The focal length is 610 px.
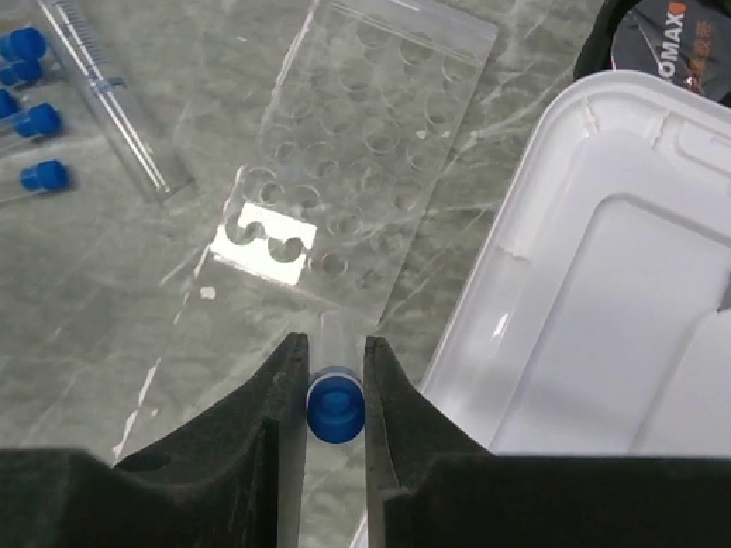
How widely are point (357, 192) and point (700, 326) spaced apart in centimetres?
15.3

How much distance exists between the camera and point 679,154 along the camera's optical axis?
232 millimetres

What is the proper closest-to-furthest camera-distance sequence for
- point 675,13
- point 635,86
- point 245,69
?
1. point 635,86
2. point 675,13
3. point 245,69

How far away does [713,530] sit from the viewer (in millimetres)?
31

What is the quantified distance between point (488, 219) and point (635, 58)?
89mm

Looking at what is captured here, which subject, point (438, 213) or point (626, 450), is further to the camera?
point (438, 213)

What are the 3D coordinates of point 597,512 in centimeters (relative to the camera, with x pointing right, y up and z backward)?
(1.2, -1.2, -3.1)

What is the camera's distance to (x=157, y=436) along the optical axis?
0.282 m

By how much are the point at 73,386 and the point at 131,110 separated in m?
0.130

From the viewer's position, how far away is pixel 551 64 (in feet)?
0.916

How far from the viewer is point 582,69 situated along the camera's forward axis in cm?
25.3

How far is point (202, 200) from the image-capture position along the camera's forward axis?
0.924 ft

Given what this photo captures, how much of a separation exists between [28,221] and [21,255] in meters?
0.016

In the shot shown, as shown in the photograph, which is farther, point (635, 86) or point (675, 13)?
point (675, 13)

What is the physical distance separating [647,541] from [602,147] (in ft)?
0.736

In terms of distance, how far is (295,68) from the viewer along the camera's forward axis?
0.281m

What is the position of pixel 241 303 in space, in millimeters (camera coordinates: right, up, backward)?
(-57, -14, -282)

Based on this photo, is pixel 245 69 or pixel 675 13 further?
pixel 245 69

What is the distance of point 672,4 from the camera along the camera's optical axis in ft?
0.823

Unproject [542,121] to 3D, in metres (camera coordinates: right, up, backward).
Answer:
(0.066, 0.057, -0.229)

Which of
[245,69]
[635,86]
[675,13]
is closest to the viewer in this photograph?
[635,86]

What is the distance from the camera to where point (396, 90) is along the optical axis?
0.280 metres

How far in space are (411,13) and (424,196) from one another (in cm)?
8.5
